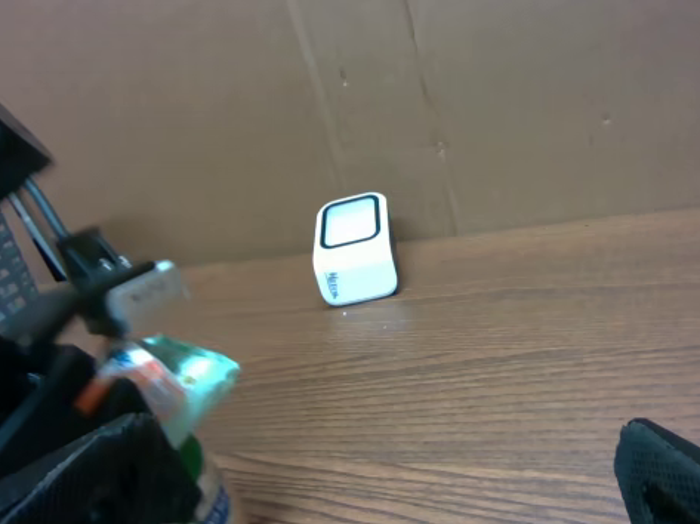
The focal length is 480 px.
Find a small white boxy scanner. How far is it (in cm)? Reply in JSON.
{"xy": [355, 259], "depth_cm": 53.0}
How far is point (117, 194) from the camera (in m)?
0.821
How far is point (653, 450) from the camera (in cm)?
8.2
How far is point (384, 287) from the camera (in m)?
0.541
